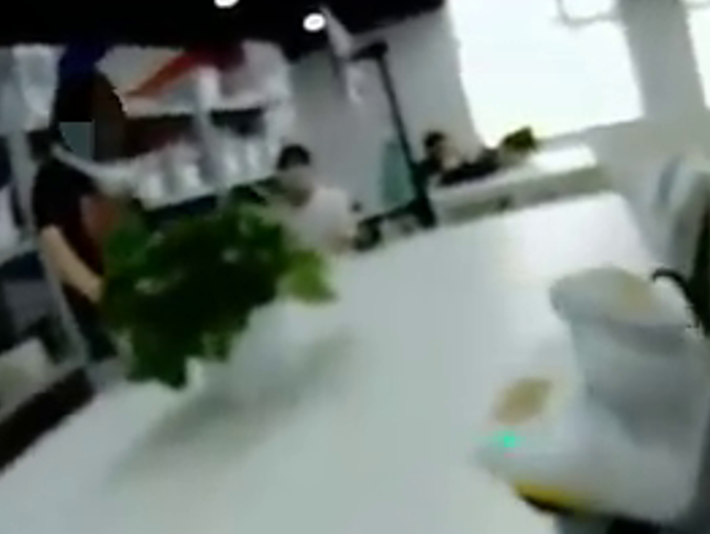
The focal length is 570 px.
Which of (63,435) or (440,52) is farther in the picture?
(440,52)

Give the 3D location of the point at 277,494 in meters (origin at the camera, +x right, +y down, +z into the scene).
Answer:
(-0.079, 0.214, 0.522)

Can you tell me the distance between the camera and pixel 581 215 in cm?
144.8

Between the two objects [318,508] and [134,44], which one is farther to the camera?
[134,44]

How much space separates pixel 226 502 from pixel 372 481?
6.44 inches

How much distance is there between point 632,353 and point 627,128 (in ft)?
16.36

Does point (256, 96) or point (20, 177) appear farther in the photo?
point (256, 96)

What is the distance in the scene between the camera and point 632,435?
5.62 inches

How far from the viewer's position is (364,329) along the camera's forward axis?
0.99 m

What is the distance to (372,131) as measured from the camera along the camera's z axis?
512.1 centimetres

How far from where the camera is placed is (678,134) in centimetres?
425.2

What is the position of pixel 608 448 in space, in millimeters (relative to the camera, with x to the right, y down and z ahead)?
(69, 49, 142)

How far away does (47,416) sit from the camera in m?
2.51

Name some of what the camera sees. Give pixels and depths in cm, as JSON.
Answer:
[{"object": "potted green plant", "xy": [201, 277], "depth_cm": 72.3}]

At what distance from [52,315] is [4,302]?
0.30 meters

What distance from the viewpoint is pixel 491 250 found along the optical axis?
1.33 metres

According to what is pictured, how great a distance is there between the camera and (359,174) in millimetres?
5229

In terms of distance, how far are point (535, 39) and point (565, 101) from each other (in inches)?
24.89
